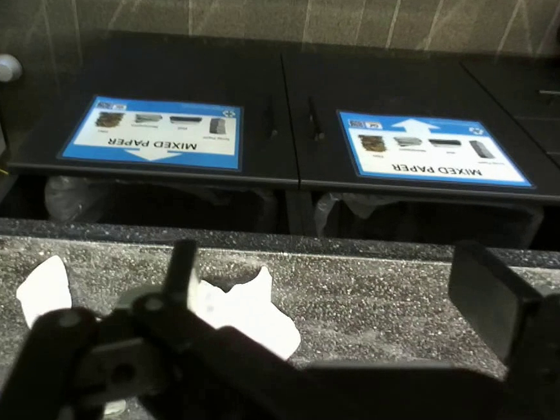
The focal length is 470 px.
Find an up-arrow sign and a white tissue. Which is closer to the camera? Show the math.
Up-arrow sign: at (147, 153), depth ≈ 75.9 cm
White tissue: at (44, 295), depth ≈ 60.2 cm
Comparison: 60.2 < 75.9
Answer: white tissue
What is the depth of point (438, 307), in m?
0.594
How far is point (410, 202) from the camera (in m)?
0.759
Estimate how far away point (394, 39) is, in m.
1.233
